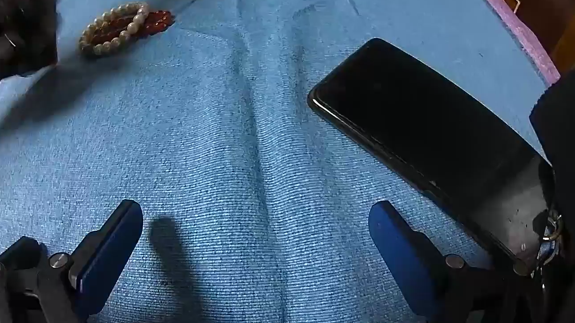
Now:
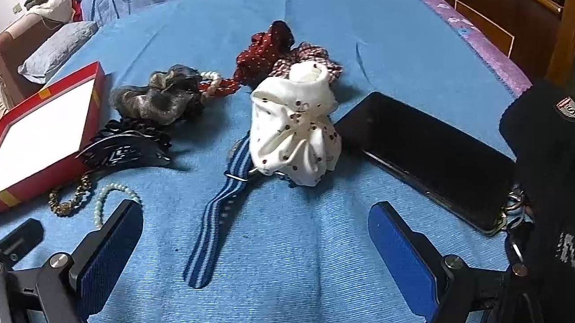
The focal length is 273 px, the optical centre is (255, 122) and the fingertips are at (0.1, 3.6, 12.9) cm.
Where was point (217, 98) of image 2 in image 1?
[141, 38]
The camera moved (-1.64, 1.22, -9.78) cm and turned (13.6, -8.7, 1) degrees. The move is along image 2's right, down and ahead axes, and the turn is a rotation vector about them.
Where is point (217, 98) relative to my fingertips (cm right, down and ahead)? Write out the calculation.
Same point in image 1: (141, 38)
Lens distortion: too large to triangulate
Depth ≈ 32.0 cm
Right of the camera = (x - centre x) · depth / focal length = (217 - 255) · 32.0 / 273 = -4.5 cm
Down from the camera = (y - centre y) · depth / focal length = (98 - 122) · 32.0 / 273 = -2.8 cm
Offset = (right, down, depth) - fingertips = (-4.5, -2.8, 32.0) - (0.1, 3.6, 12.9) = (-4.6, -6.4, 19.1) cm
Would closing now pinch that exact spot? no
